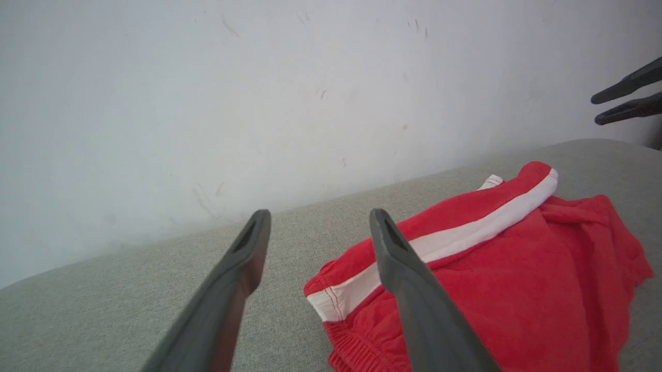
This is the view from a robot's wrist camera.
Q1. Say which is nearer to the lens: pixel 471,98 or pixel 107,55.
A1. It's pixel 107,55.

Q2. Give me the depth of pixel 448,208. (Unit: cm)
A2. The depth is 27.1 cm.

Q3. What depth does the camera see pixel 395,135 at? (Unit: cm)
A3. Estimated at 49.5 cm.

Q4. Let me know the depth of pixel 613,186. (Unit: cm)
A4. Pixel 613,186 sits about 31.0 cm away.

Q5. More than 14 cm between the camera and pixel 305,313?
A5. yes

Q6. does the camera sit more than 70 cm from pixel 171,20
A6. no

